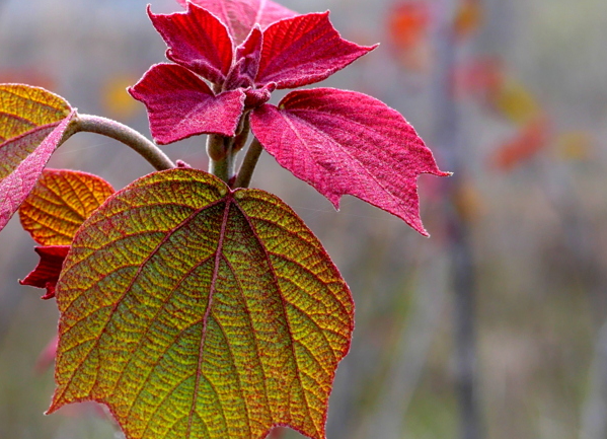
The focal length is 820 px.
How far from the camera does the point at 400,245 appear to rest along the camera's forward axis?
7.65ft

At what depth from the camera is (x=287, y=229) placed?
32 centimetres

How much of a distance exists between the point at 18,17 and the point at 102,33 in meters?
0.96

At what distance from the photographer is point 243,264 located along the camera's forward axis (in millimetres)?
322

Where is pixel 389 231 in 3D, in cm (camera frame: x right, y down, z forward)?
(28, 4, 269)

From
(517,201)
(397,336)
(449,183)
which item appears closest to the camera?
(449,183)

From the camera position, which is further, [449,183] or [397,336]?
[397,336]

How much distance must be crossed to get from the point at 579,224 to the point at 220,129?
9.49 ft

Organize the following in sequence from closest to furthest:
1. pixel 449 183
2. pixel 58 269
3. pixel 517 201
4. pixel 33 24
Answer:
pixel 58 269, pixel 449 183, pixel 517 201, pixel 33 24

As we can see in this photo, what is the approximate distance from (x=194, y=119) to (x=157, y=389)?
0.34 ft

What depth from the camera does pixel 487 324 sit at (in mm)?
3040

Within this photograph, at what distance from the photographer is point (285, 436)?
81.2 inches

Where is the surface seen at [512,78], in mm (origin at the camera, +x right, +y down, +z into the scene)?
(1071, -722, 4142)

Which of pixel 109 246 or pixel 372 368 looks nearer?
pixel 109 246

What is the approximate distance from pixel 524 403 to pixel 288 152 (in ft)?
7.96

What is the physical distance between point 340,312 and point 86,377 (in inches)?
3.8

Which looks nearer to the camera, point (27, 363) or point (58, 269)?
point (58, 269)

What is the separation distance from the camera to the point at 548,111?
13.5 ft

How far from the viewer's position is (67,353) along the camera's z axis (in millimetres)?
301

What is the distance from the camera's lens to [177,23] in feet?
1.15

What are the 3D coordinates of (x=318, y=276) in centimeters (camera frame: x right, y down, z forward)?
(1, 2, 32)

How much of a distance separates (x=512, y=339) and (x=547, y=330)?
0.17 meters

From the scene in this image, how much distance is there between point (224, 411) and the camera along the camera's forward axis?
31 centimetres
